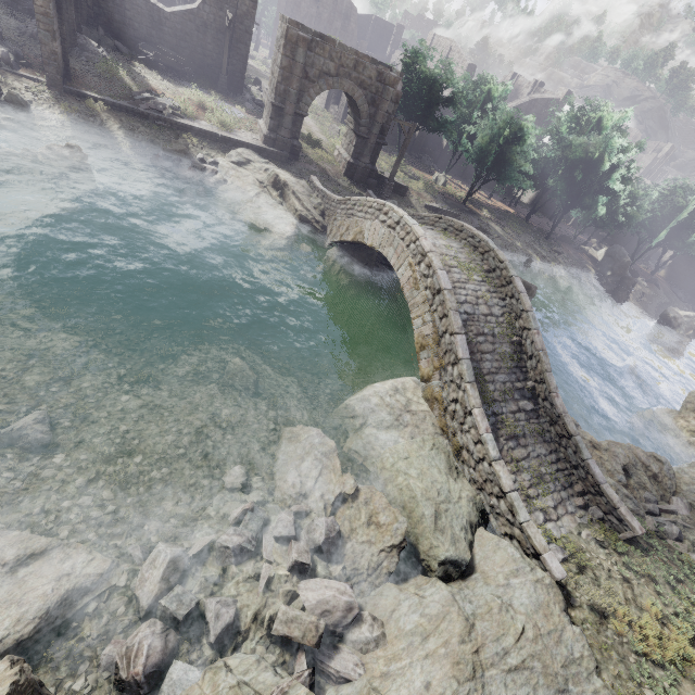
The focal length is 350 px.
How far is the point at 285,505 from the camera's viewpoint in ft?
25.2

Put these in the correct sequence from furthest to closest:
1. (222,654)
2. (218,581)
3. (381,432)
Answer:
(381,432)
(218,581)
(222,654)

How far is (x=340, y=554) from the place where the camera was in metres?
7.13

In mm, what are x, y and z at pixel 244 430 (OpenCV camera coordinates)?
(-2725, 2206, 9227)

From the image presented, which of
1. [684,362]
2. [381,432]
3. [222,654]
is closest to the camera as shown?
[222,654]

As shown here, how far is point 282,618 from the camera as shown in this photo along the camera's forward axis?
5.65 m

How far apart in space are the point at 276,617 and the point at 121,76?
2572 cm

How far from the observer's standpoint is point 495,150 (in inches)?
1190

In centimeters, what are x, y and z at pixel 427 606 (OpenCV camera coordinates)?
(149, 483, 648)

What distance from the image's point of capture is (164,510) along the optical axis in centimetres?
694

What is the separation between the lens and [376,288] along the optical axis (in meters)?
17.5

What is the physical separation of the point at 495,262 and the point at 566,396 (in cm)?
920

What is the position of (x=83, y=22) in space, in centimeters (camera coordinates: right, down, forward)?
(-1663, -2046, 2186)

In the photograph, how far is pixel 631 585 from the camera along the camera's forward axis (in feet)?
27.6

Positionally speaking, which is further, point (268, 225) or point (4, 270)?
point (268, 225)

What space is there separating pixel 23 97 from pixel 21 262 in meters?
9.36

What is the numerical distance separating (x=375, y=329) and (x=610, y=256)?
142 feet

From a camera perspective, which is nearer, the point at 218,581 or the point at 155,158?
the point at 218,581

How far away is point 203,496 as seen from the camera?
24.4ft

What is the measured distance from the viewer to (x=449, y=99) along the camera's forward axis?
29.4 meters

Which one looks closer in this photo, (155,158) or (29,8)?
(155,158)

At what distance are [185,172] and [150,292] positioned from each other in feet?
26.9

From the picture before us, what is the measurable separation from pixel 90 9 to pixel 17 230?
2062 centimetres
